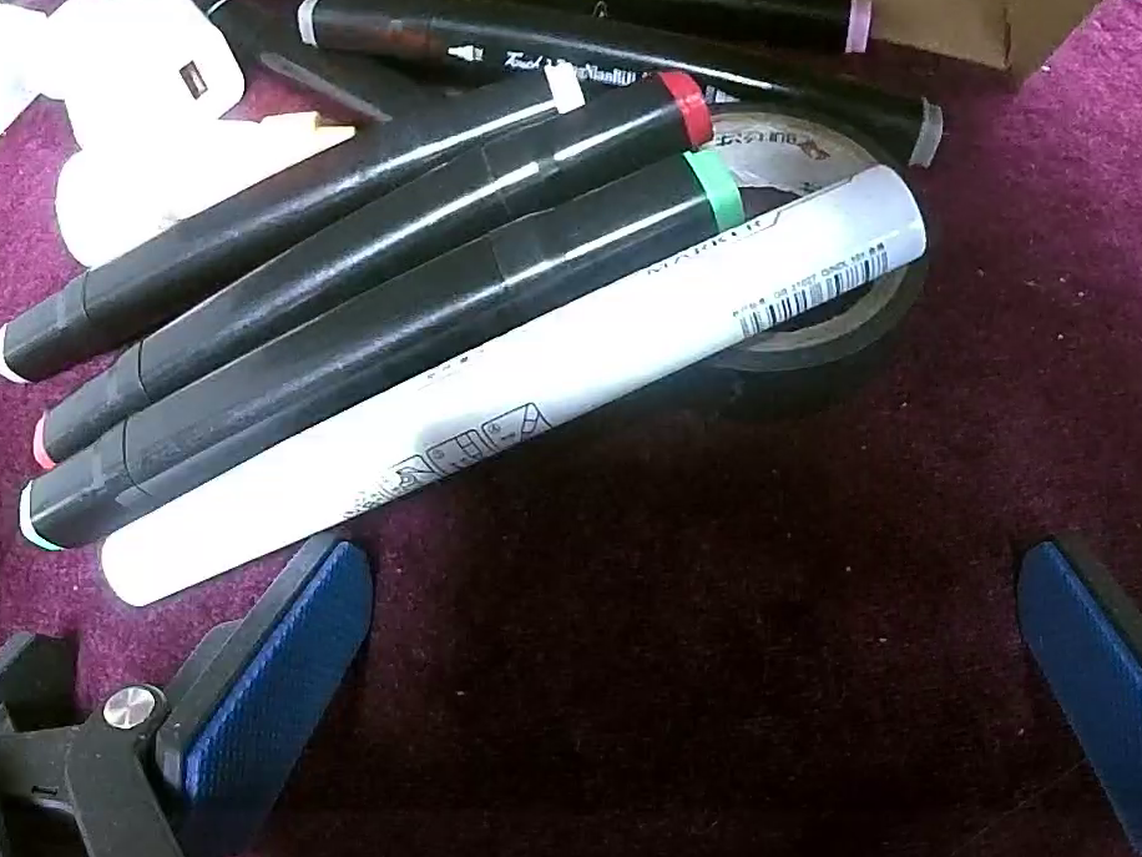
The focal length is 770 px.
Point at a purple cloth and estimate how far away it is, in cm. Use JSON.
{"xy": [692, 781], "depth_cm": 9.5}
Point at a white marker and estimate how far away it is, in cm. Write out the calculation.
Position in the image: (636, 331)
Edge pixels: (488, 342), (531, 436)
Size in pixels = √((531 - 488)² + (436 - 342)²) = 103 px
True size ≈ 1.4 cm
Depth = focal length · true size / size in pixels = 770 · 1.4 / 103 = 10.5 cm
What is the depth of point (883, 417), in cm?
12.5
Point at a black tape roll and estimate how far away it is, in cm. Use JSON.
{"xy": [809, 364], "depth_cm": 11.1}
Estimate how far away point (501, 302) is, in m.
0.10
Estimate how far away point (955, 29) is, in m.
0.17
